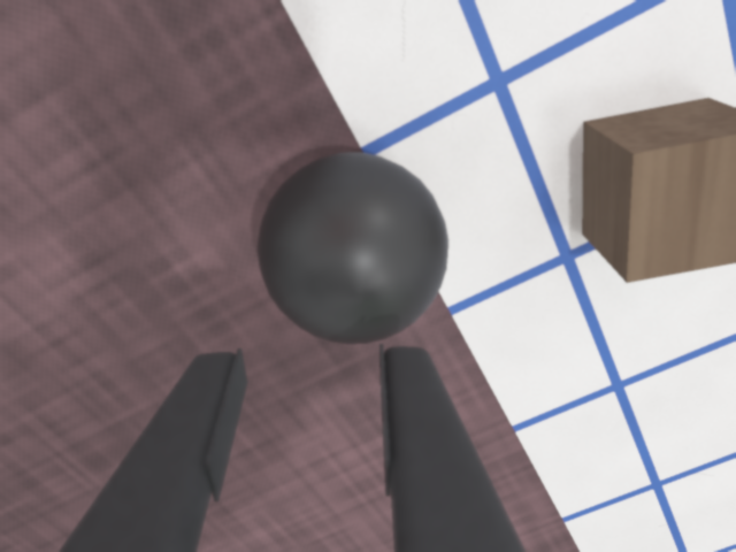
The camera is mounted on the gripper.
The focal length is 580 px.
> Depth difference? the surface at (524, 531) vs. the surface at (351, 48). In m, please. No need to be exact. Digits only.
0.08
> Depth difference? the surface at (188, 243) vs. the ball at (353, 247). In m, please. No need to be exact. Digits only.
0.04
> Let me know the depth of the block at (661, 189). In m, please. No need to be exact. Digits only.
0.11
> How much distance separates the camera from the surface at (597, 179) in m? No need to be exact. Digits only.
0.13
